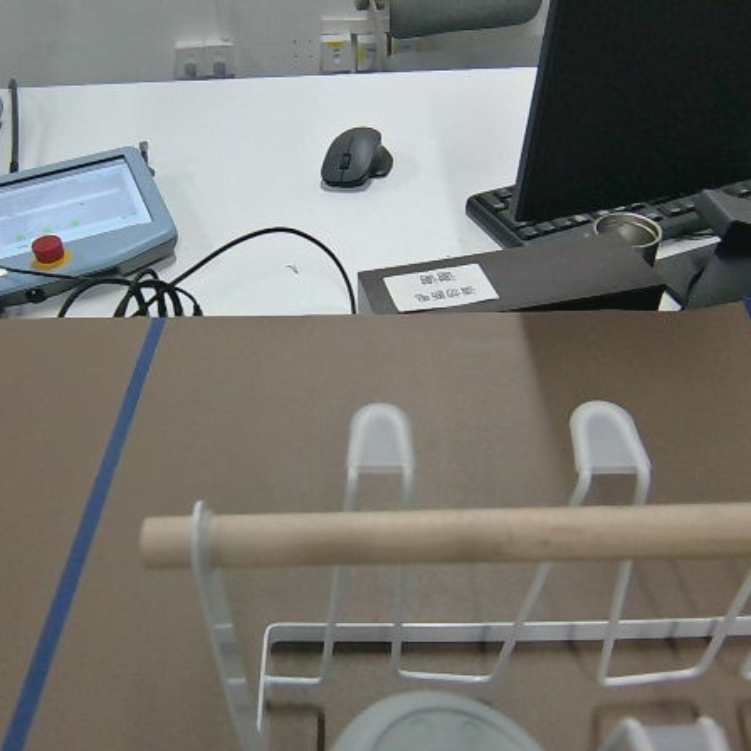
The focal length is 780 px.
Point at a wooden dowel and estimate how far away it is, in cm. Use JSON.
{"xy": [728, 528], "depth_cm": 19.1}
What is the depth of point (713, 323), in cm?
50.5
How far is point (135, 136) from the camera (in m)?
1.004
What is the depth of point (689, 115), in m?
0.524
